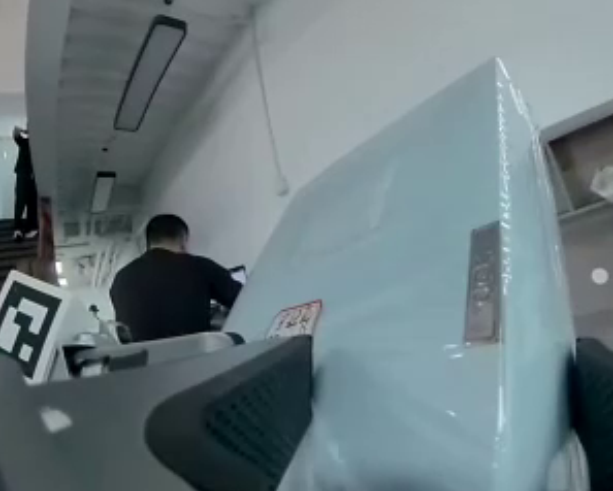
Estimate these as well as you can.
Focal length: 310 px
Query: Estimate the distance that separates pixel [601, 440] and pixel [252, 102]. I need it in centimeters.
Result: Estimated: 216 centimeters.
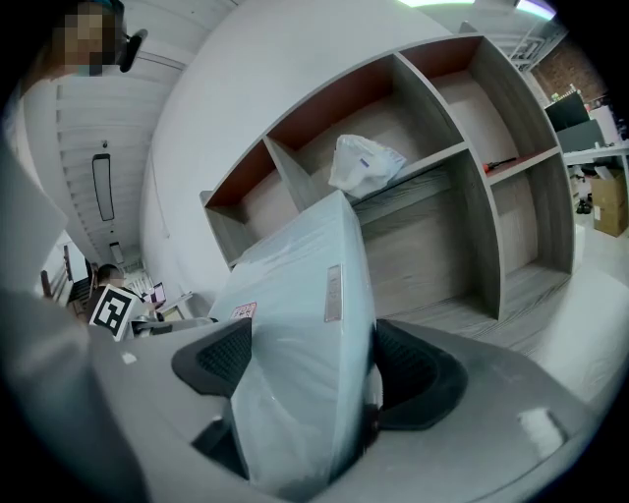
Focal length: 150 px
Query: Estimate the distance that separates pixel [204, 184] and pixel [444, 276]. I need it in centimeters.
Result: Estimated: 99 centimeters.
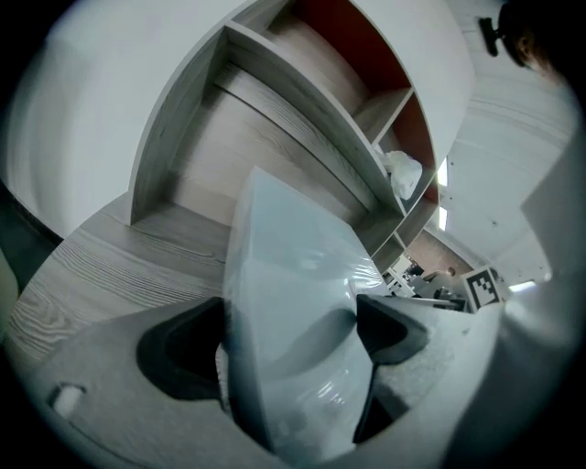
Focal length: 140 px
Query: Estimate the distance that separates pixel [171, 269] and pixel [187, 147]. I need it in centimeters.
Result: Estimated: 24 centimeters.
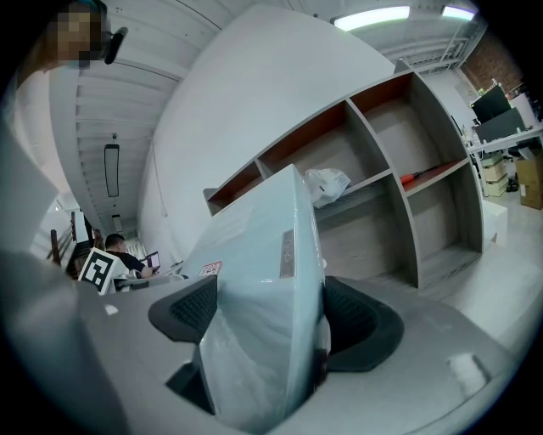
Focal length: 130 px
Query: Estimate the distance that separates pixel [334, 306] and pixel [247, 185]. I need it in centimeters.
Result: Estimated: 57 centimeters.
